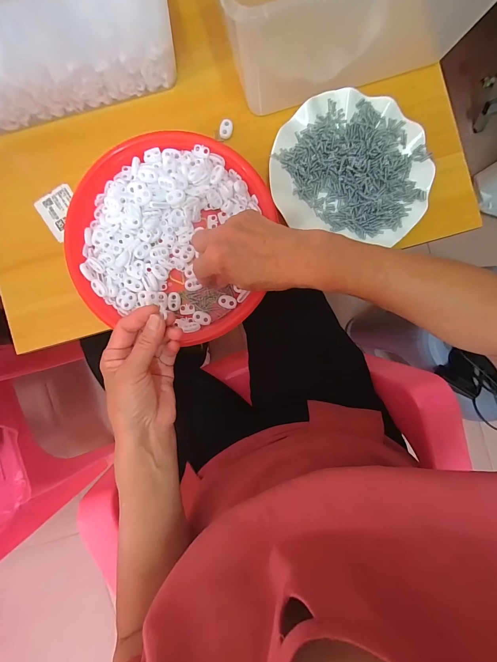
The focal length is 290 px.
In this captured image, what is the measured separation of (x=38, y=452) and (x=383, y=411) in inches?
25.99

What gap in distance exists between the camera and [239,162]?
1.096ft

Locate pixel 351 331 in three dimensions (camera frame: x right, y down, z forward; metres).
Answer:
(0.290, 0.002, 0.818)

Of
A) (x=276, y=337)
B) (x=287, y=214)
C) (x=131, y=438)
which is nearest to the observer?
(x=131, y=438)

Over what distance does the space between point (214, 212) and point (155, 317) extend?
16.3 centimetres

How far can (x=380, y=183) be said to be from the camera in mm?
344

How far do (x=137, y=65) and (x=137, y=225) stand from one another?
166 millimetres

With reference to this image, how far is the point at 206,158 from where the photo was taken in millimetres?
334

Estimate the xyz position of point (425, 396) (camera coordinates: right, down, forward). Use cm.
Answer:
(22.0, 8.1, 36.2)

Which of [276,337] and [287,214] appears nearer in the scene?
[287,214]

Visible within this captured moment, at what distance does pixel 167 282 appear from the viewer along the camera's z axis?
0.356 meters

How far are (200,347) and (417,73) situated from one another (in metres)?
0.670

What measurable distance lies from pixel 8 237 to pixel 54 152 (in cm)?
14.5

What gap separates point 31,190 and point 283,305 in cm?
40.5

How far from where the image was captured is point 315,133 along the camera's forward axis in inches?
13.33

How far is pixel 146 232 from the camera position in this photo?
0.340 metres

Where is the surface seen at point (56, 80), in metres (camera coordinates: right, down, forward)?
(-0.201, -0.262, 0.305)

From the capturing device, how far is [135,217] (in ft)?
1.082

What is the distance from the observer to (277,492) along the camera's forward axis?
258mm

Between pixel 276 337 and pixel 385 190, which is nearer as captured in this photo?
pixel 385 190

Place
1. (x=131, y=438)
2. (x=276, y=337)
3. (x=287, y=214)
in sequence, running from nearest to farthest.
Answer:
(x=131, y=438) < (x=287, y=214) < (x=276, y=337)

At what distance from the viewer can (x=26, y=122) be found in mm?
348

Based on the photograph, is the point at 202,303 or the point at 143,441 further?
the point at 202,303
